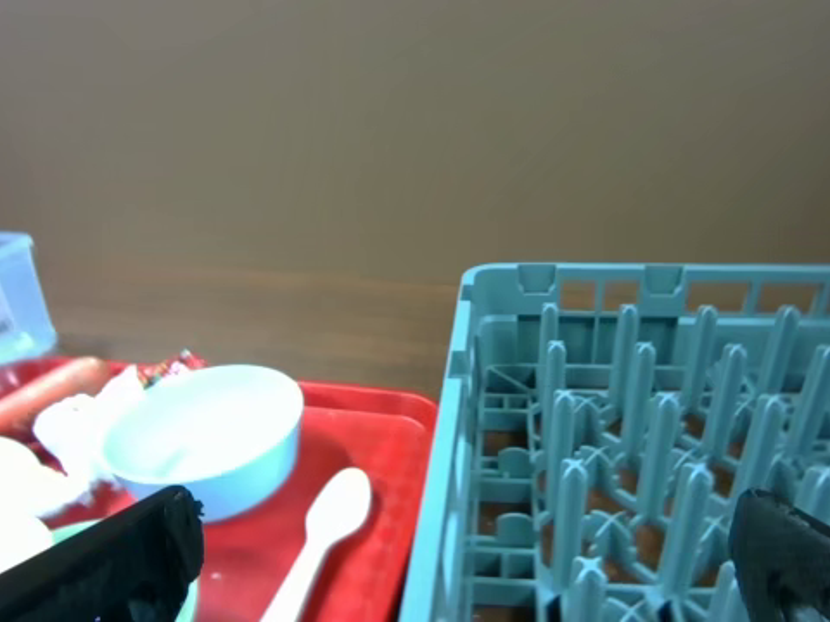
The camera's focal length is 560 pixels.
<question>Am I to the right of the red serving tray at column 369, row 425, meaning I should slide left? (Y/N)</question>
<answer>Y</answer>
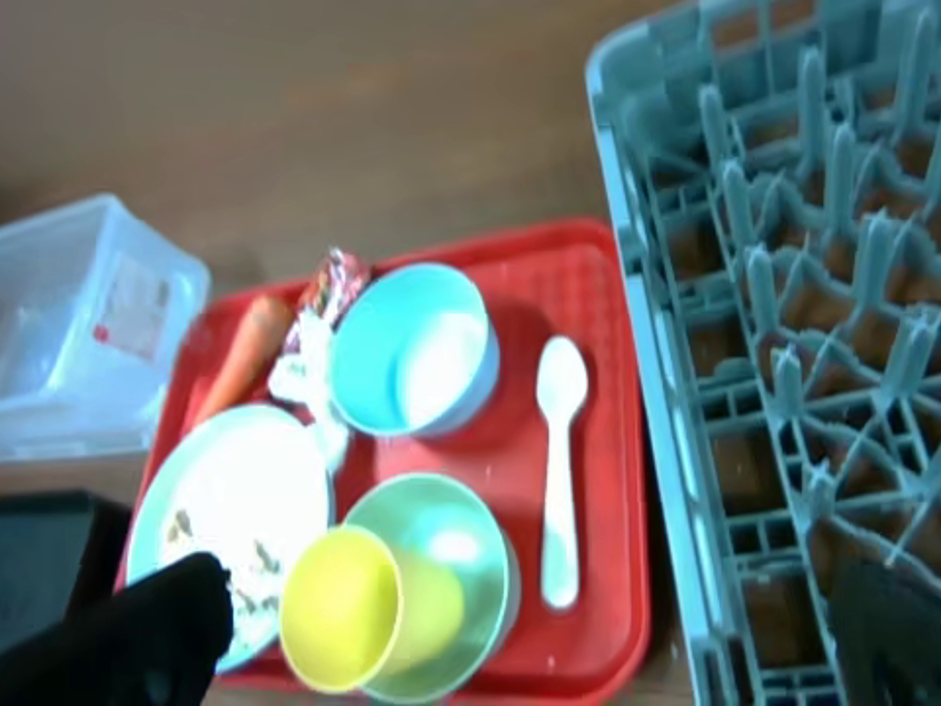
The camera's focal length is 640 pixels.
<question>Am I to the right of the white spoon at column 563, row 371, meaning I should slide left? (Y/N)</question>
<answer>N</answer>
